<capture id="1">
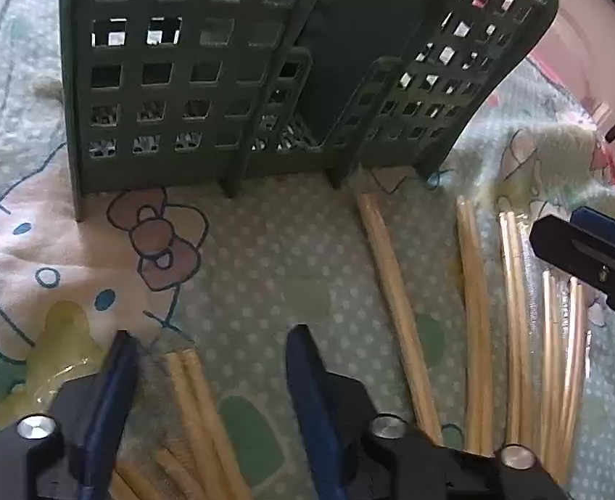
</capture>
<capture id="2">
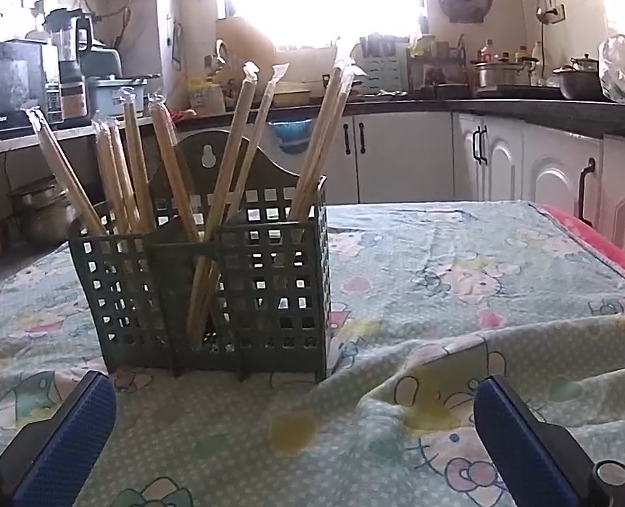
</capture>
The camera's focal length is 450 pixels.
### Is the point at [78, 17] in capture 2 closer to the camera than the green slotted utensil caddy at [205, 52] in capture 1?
no

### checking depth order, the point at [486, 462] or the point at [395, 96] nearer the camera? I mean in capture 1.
the point at [486, 462]

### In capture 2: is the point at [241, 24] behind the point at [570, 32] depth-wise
yes

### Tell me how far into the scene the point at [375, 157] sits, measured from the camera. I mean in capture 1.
20 cm

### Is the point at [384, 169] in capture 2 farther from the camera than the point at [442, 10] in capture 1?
yes

